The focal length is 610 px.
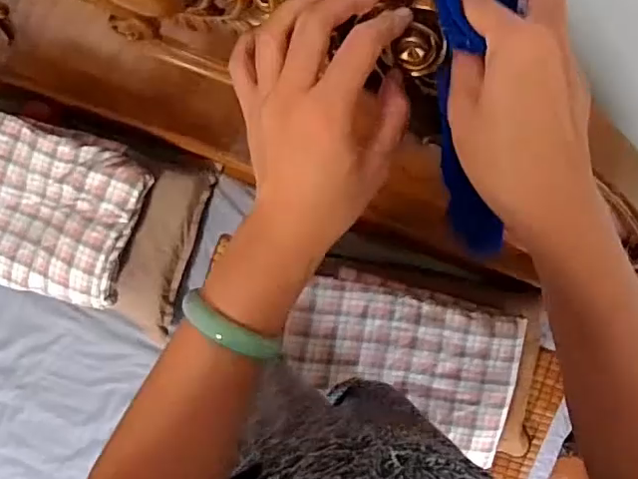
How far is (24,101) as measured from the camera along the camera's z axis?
4.449ft

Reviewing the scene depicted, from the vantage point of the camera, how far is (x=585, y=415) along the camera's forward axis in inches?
12.22

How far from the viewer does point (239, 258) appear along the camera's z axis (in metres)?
0.339

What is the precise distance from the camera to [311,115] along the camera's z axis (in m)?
0.308

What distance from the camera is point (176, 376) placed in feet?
1.121

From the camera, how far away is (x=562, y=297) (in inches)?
11.08

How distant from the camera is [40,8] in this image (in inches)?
45.60

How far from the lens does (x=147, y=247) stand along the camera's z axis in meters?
1.224
